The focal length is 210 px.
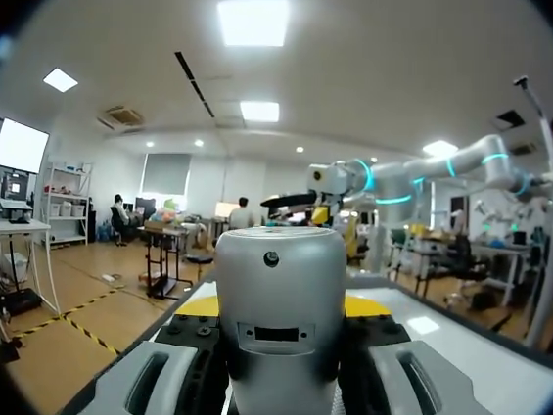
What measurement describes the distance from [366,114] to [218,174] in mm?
3545

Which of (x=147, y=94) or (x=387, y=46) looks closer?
(x=387, y=46)

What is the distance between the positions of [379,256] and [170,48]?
332.9 centimetres

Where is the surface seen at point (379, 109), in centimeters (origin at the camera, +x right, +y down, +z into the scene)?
(150.5, -146.7, 255.3)

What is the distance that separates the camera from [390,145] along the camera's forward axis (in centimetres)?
375.9

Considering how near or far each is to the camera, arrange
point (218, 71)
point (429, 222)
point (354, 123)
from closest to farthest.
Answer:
point (218, 71), point (354, 123), point (429, 222)

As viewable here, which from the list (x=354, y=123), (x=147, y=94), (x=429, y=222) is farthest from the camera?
(x=429, y=222)

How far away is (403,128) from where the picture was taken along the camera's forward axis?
2936 mm

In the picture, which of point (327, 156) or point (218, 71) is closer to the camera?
point (218, 71)

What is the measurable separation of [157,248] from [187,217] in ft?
3.345

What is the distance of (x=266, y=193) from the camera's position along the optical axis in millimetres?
5035

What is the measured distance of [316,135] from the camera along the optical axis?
12.712 ft

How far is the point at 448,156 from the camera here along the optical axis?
1.904ft

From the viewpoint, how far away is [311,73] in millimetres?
2059

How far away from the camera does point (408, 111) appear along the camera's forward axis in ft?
7.786

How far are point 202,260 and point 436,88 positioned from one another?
3533 mm

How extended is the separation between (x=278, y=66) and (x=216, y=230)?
3592mm

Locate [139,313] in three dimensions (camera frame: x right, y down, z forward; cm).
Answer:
(-125.7, 95.6, 139.7)

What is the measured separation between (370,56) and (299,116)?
5.807 feet

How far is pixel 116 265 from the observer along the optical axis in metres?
2.387

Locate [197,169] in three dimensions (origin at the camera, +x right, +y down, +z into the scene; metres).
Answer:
(-1.945, -0.918, 4.769)

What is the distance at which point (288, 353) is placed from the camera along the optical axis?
0.207 feet

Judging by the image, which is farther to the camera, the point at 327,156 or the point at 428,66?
the point at 327,156
